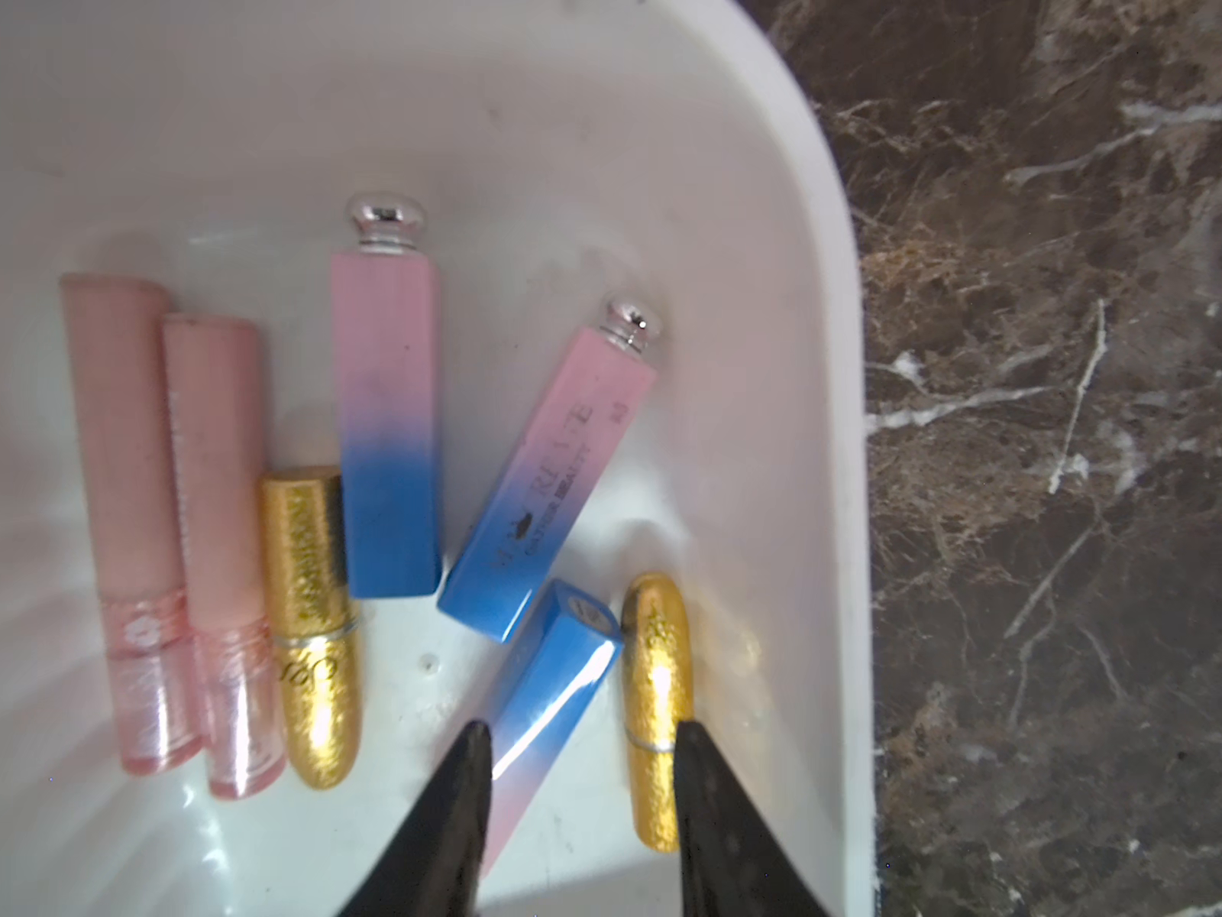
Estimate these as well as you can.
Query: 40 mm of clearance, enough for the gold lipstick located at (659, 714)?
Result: yes
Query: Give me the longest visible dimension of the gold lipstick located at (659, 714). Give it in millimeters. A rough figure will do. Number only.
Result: 69
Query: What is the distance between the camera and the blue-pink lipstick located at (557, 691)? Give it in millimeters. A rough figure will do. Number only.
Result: 124
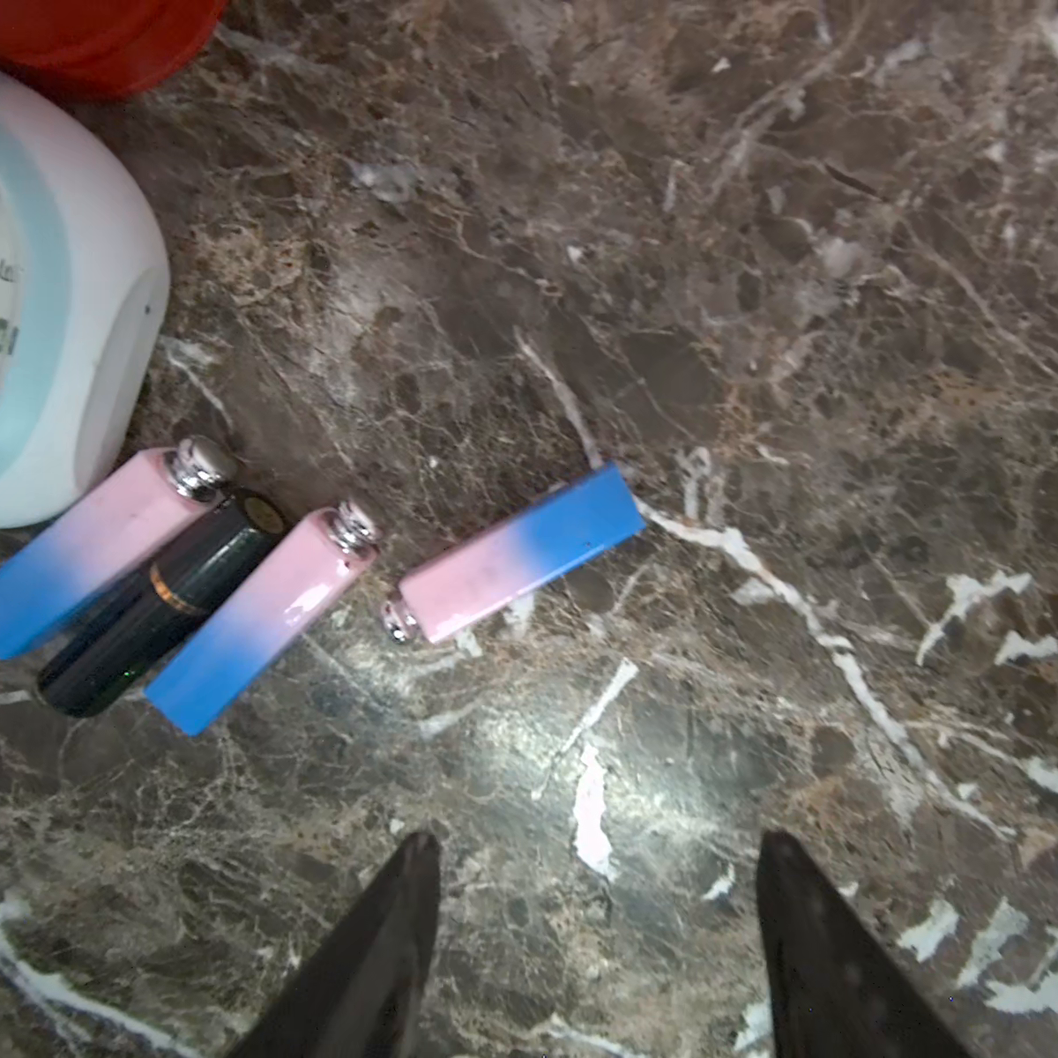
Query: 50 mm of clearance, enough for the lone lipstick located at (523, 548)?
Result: yes
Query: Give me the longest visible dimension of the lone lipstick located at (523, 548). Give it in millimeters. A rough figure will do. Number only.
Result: 69
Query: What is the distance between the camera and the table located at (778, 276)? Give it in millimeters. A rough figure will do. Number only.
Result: 174
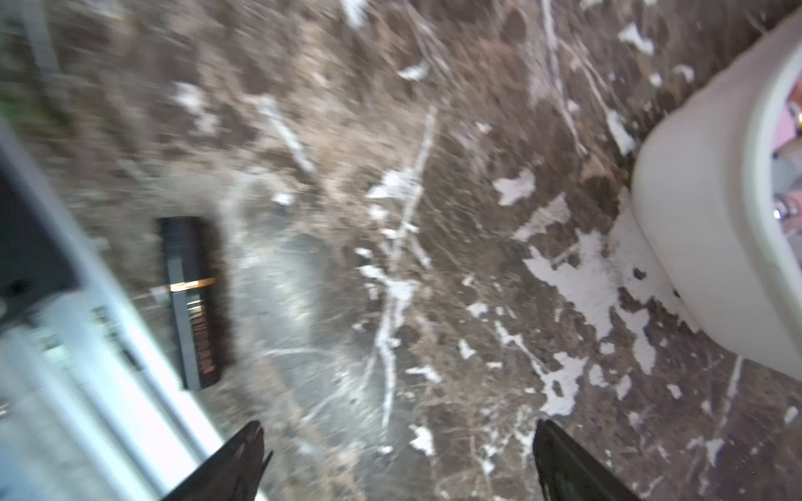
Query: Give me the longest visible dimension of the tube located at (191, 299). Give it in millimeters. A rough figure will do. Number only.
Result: 83
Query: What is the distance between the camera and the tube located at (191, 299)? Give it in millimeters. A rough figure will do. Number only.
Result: 143
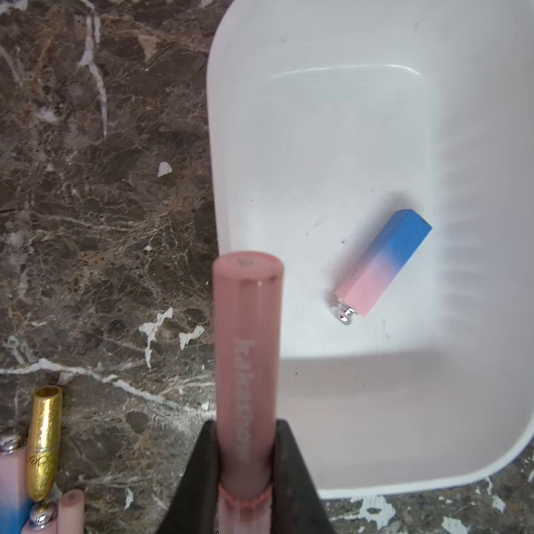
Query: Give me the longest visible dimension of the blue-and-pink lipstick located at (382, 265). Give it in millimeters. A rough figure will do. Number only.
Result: 79
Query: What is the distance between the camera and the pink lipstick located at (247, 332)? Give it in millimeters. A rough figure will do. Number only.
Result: 65
